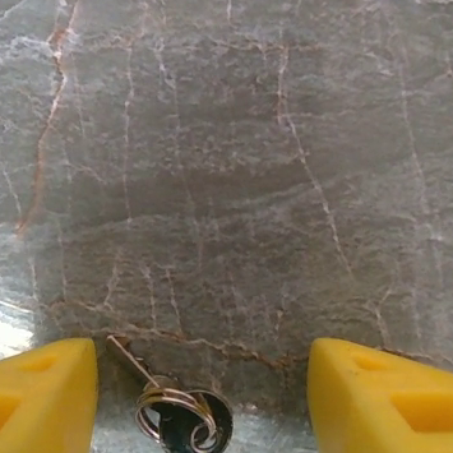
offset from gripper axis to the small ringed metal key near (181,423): 0.004 m left, then 0.011 m down.
